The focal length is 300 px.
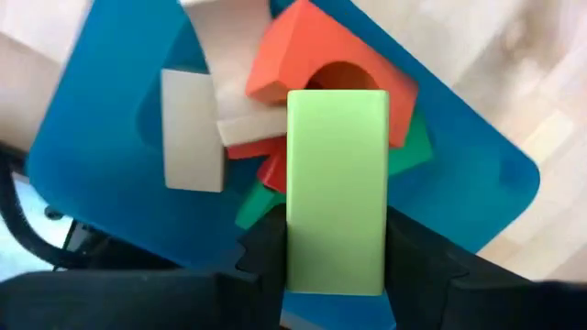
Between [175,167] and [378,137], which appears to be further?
[175,167]

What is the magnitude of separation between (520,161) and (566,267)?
19.5cm

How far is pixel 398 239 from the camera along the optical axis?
0.263ft

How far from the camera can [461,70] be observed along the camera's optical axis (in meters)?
0.173

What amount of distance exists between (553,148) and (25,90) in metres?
0.325

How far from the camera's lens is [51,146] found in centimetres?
11.2

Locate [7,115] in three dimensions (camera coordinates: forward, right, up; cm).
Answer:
(16.2, -15.9, 2.9)

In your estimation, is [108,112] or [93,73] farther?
[108,112]

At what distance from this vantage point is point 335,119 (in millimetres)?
84

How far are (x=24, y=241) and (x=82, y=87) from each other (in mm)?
81

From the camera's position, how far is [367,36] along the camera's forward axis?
0.348ft

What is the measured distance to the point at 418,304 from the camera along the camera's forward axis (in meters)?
0.071

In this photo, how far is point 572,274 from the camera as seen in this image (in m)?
0.254

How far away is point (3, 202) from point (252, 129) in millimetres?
132

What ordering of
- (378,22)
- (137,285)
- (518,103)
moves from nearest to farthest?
(137,285) → (378,22) → (518,103)

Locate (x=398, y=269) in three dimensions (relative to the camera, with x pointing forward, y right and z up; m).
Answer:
(0.081, 0.028, -0.028)

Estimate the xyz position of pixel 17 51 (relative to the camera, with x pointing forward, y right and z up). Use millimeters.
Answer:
(150, -142, 59)

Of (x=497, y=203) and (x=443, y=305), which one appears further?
(x=497, y=203)

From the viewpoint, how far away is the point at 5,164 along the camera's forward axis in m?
0.160

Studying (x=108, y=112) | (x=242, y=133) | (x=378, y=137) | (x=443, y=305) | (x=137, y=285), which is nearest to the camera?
(x=137, y=285)

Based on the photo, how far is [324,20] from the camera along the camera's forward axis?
0.319ft

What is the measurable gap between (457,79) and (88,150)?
0.198 m

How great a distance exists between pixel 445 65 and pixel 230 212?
15.1 centimetres
